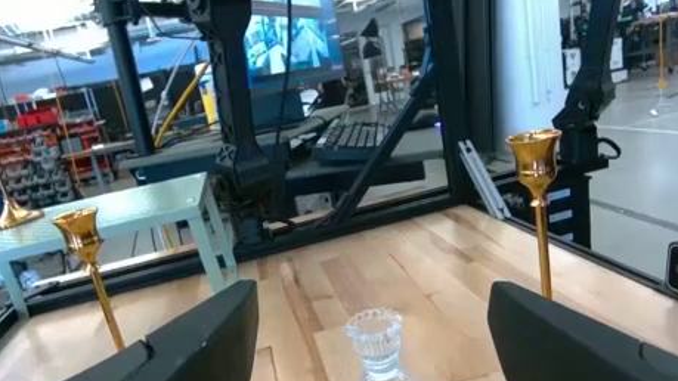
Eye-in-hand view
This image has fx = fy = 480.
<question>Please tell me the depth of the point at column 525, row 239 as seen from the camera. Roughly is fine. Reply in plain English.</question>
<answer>The camera is separated from the point at column 525, row 239 by 61 cm.</answer>
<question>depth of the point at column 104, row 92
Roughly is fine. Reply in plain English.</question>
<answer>The point at column 104, row 92 is at a depth of 364 cm.</answer>
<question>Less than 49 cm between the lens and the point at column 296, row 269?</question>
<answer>no</answer>
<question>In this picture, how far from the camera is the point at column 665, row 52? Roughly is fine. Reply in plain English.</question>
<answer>Looking through the camera, the point at column 665, row 52 is about 440 cm away.</answer>
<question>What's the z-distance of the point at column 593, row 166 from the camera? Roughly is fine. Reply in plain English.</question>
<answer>From the viewpoint of this photo, the point at column 593, row 166 is 83 cm away.</answer>
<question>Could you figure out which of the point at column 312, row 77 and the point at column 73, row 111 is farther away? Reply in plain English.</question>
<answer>When the point at column 312, row 77 and the point at column 73, row 111 are compared by camera distance, the farther is the point at column 73, row 111.</answer>
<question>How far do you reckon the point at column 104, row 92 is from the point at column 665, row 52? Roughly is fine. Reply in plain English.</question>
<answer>The actual distance between the point at column 104, row 92 and the point at column 665, row 52 is close to 482 cm.</answer>
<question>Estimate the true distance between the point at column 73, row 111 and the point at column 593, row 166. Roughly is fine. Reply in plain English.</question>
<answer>The straight-line distance between the point at column 73, row 111 and the point at column 593, row 166 is 374 cm.</answer>
